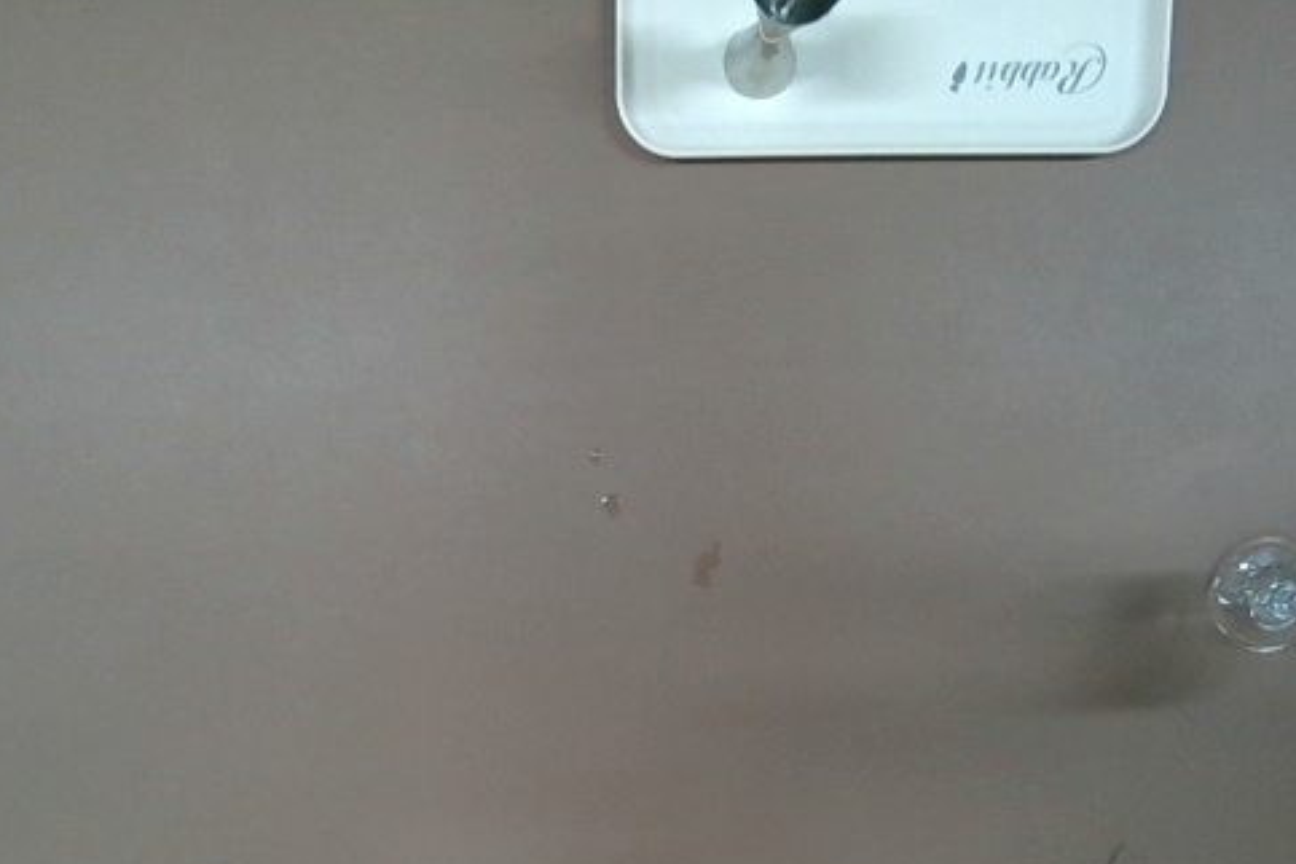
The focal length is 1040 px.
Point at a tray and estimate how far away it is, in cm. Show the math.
Position in the image: (1002, 114)
Edges: (615, 36), (1171, 36)
Span in the image = 1171 − 615 = 556 px
True span ≈ 31.3 cm
Depth = focal length × true span ÷ span in the image = 1040 × 31.3 ÷ 556 = 58.5 cm
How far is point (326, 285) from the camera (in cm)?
61.0
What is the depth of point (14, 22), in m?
0.59
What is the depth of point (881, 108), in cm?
58.9
